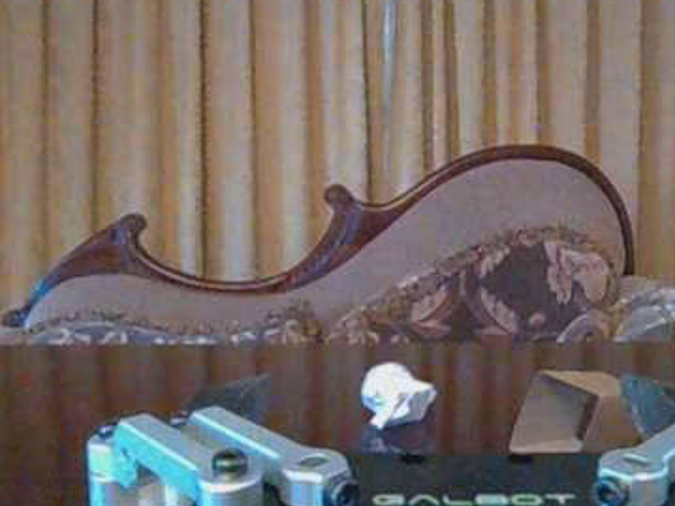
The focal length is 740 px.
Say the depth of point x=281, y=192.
~99.5 in
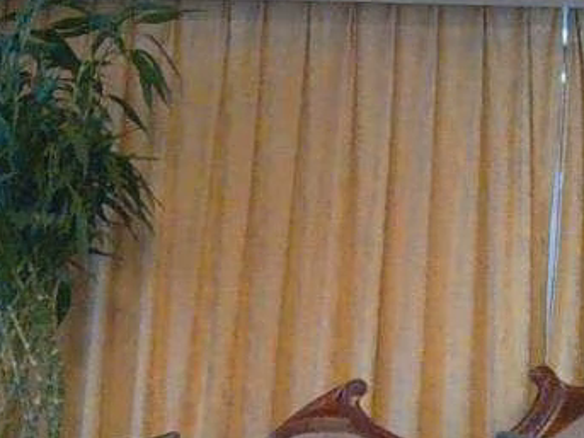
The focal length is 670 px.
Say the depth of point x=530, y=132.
~100.8 in
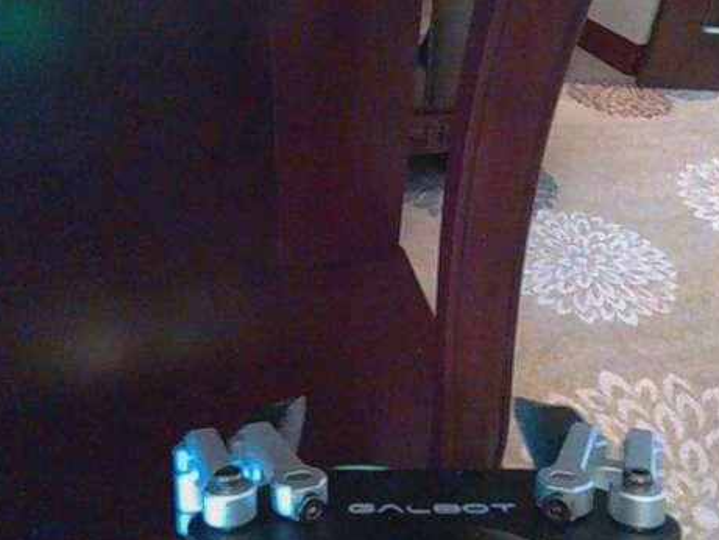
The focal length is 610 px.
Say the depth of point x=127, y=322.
~29.8 in
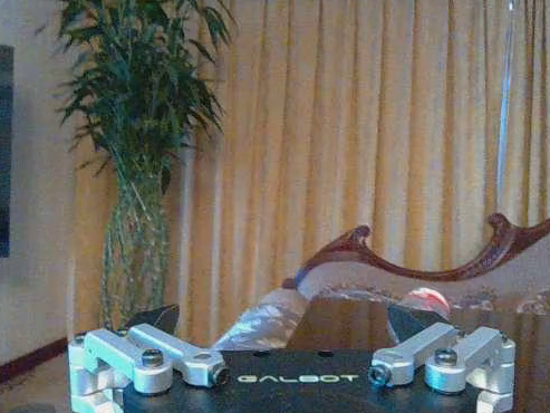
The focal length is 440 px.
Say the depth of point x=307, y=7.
~98.4 in
